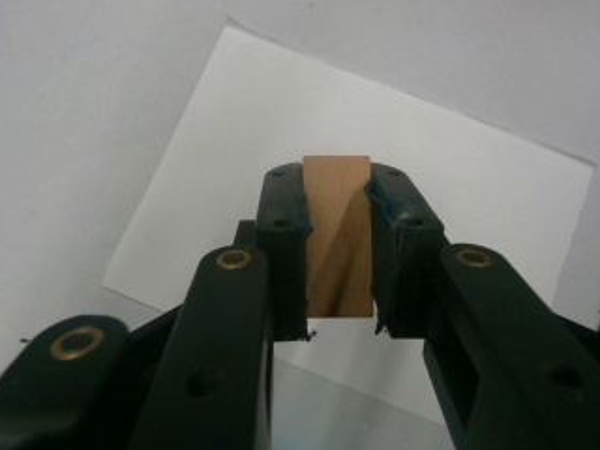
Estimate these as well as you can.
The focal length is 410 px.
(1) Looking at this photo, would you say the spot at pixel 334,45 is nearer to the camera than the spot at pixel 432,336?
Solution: no
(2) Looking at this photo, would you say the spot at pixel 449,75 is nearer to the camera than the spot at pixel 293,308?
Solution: no
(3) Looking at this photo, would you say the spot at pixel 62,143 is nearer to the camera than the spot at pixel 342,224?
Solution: no
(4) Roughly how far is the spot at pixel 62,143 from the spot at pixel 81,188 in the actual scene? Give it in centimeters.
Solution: 2
